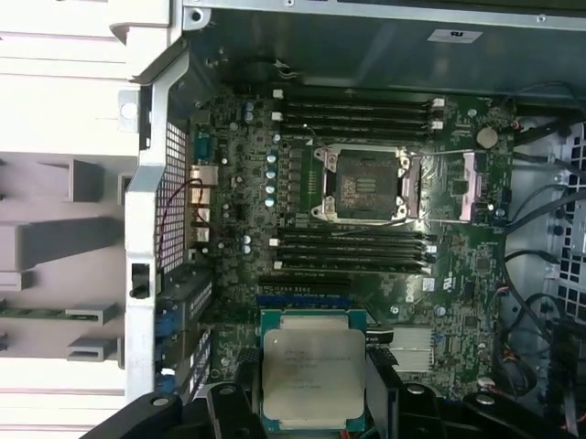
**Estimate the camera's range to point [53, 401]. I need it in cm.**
About 38 cm

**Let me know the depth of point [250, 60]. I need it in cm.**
About 29 cm

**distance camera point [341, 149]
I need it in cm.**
About 35 cm

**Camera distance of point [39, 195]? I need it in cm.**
About 36 cm

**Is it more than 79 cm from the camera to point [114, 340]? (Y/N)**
N

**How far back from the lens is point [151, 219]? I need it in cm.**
About 20 cm

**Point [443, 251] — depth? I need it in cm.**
About 36 cm

